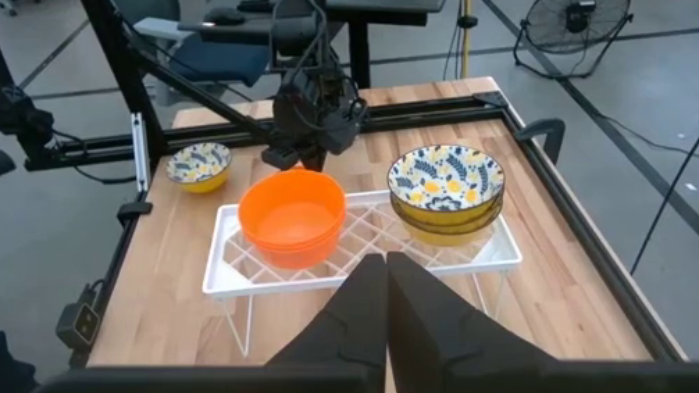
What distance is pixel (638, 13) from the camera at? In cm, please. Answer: That's 338.4 cm.
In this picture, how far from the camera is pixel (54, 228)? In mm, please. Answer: Pixel (54, 228) sits about 2019 mm away.
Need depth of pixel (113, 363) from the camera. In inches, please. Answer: It's roughly 23.3 in from the lens.
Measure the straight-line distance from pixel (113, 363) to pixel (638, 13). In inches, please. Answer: Looks like 160.5 in.
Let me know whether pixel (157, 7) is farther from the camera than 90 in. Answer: nope
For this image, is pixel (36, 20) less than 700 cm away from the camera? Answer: yep
